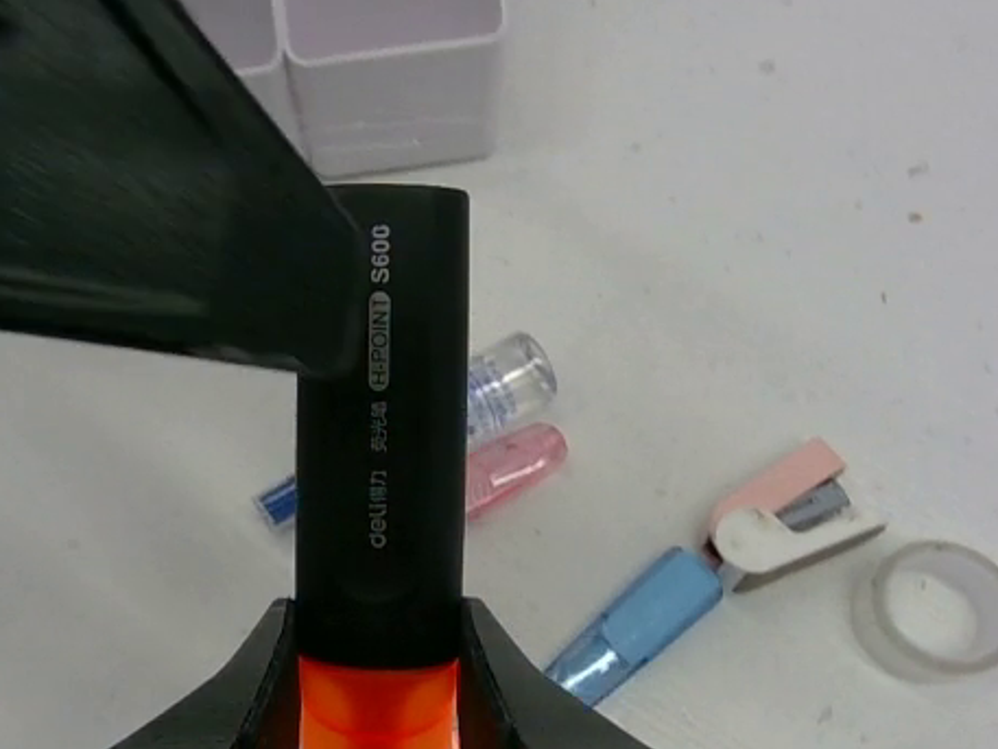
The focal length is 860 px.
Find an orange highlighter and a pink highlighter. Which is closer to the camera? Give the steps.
Orange highlighter: pixel (378, 741), depth: about 13.9 cm
Pink highlighter: pixel (518, 466), depth: about 34.7 cm
Compare the depths: 13.9 < 34.7
Closer: orange highlighter
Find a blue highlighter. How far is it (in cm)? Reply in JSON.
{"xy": [636, 625], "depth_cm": 31.5}
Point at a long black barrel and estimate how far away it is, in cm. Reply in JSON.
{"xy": [378, 400], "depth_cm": 12.7}
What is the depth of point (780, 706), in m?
0.314
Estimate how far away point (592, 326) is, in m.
0.380
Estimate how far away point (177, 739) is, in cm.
8.7
